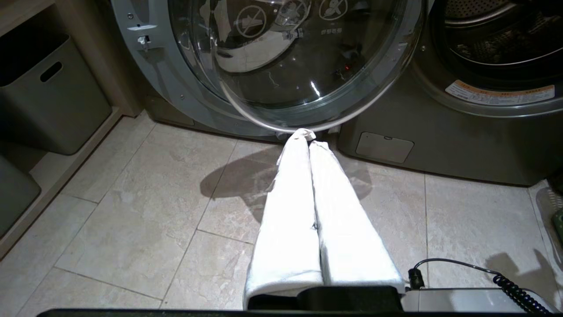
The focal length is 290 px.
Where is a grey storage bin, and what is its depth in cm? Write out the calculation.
Location: (55, 109)
Endpoints: (55, 34), (55, 152)
Span in pixels = 152 - 34 = 118 px
Real span ~ 37.7 cm
Depth = focal length * real span / span in pixels = 290 * 37.7 / 118 = 92.7 cm
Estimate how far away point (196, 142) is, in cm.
110.1
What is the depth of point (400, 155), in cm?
95.3
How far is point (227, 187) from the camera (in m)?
0.98
